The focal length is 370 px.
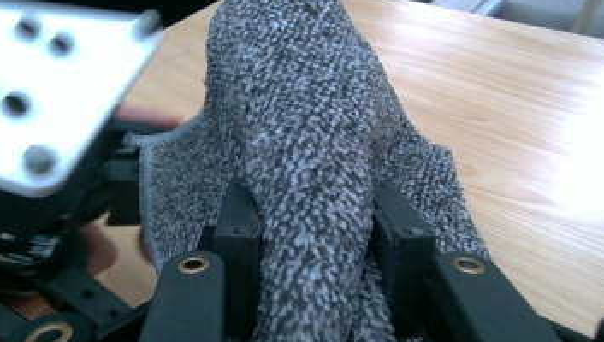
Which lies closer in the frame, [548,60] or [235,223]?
[235,223]

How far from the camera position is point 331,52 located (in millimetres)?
102

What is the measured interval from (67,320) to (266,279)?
0.116 ft

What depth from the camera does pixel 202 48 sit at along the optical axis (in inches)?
17.74

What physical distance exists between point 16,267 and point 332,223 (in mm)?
94

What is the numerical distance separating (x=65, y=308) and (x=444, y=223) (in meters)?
0.122

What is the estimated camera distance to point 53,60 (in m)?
0.082

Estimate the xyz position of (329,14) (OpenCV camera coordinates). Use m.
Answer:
(0.008, -0.046, 0.111)

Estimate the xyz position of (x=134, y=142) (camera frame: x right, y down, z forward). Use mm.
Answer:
(-68, -11, 146)

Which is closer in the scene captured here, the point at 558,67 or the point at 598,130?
the point at 598,130

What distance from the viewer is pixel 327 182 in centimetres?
8.3

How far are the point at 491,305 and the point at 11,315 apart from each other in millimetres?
120

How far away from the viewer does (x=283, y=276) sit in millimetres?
74

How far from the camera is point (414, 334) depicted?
78 mm

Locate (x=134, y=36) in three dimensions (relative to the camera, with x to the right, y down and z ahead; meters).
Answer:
(-0.043, -0.035, 0.094)

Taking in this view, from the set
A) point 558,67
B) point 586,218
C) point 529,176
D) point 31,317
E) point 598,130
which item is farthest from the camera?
point 558,67

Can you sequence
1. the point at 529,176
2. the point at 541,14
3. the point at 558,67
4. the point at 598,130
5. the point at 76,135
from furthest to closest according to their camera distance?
the point at 541,14 → the point at 558,67 → the point at 598,130 → the point at 529,176 → the point at 76,135

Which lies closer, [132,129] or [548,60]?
[132,129]

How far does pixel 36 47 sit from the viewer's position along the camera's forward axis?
0.270 feet

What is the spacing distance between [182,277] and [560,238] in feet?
0.846

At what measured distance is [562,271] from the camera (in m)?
0.228

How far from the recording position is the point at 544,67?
1.225ft
